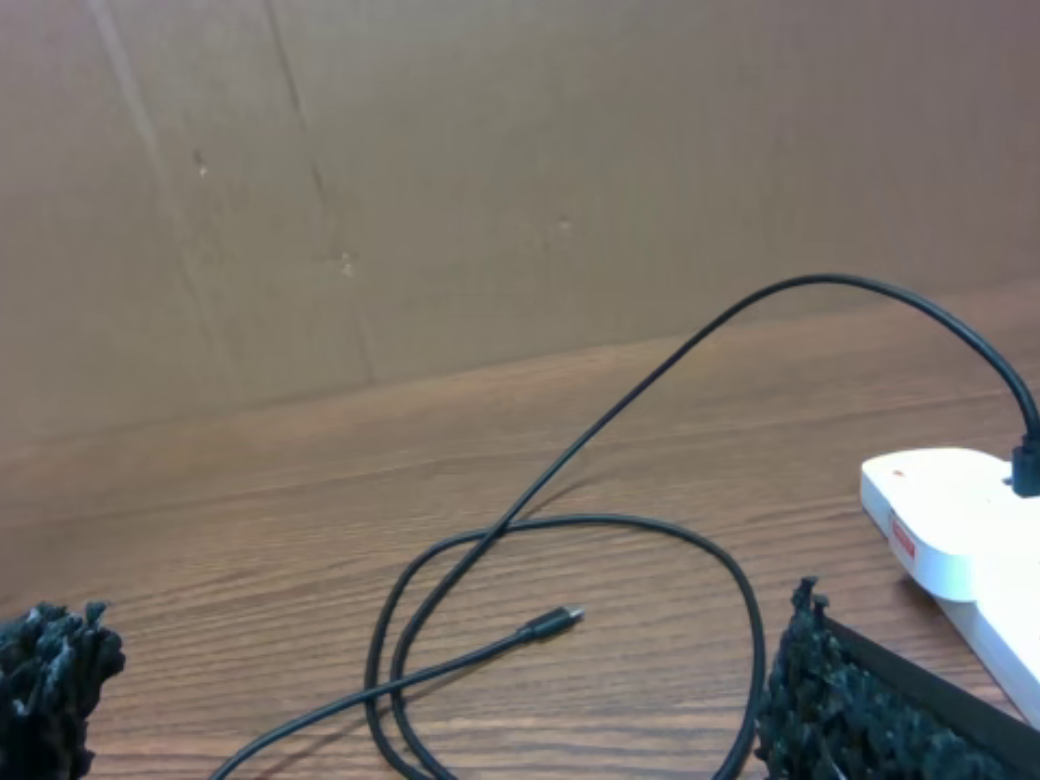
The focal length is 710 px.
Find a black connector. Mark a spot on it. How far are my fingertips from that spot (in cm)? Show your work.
Where the fingertips would meet: at (438, 645), depth ≈ 9.5 cm
Black connector: at (1036, 479), depth ≈ 26.0 cm
Forward = object depth − fingertip depth = 26.0 − 9.5 = 16.5 cm
Right of the fingertips ≈ 22.4 cm
Down from the fingertips ≈ 0.0 cm
Distance = √(forward² + right² + down²) = √(16.5² + 22.4² + 0.0²) = 27.8 cm
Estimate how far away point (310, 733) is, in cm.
32.0
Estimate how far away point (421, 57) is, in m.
0.545
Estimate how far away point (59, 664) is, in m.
0.085
